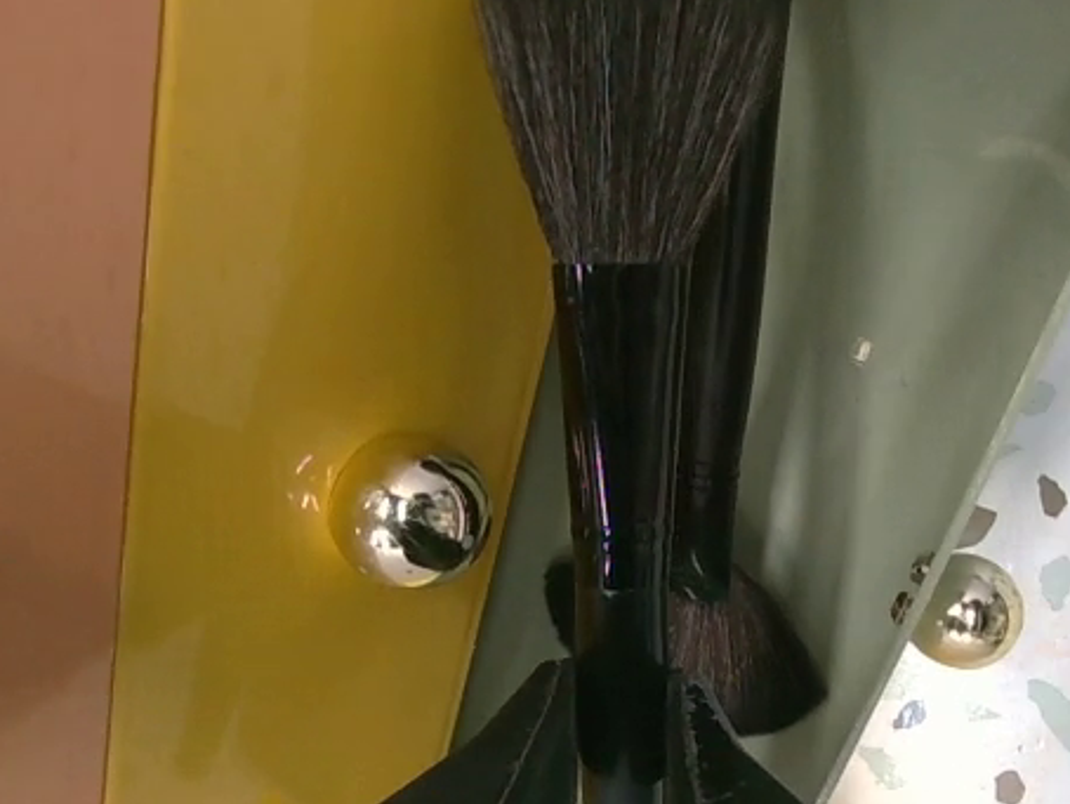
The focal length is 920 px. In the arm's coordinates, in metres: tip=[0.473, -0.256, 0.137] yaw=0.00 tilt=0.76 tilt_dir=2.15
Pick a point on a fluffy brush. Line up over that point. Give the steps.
Fluffy brush: at (625, 411)
Going straight down, the gripper lands at: (791, 567)
Gap right in the image ≈ 0.008 m (measured parallel to the ground, though from here the point appears left of the landing spot)
Gap up in the image ≈ 0.045 m
Image right, in the arm's axes = (cos(yaw), sin(yaw)) = (cos(0.00), sin(0.00)) = (1.000, 0.000)
Image up, in the arm's axes = (-sin(yaw), cos(yaw)) = (0.000, 1.000)
Move = gap right × image right + gap up × image up = 0.008 × (1.000, 0.000) + 0.045 × (0.000, 1.000) = (0.008, 0.045) m
Target = tip + move = (0.473, -0.256) + (0.008, 0.045) = (0.481, -0.211) m
Length of the move = √(0.008² + 0.045²) = 0.046 m
Lined up to begin with (within 0.02 m)? 0.046 ≥ 0.02, so no
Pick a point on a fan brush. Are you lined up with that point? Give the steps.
Fan brush: at (745, 666)
Going straight down, the gripper lands at: (791, 567)
Gap right in the image ≈ -0.008 m
Gap up in the image ≈ -0.024 m
Image right, in the arm's axes = (cos(yaw), sin(yaw)) = (cos(0.00), sin(0.00)) = (1.000, 0.000)
Image up, in the arm's axes = (-sin(yaw), cos(yaw)) = (0.000, 1.000)
Move = gap right × image right + gap up × image up = -0.008 × (1.000, 0.000) + (-0.024) × (0.000, 1.000) = (-0.008, -0.024) m
Target = tip + move = (0.473, -0.256) + (-0.008, -0.024) = (0.465, -0.280) m
Length of the move = √((-0.008)² + (-0.024)²) = 0.025 m
Lined up (within 0.02 m)? 0.025 ≥ 0.02, so no
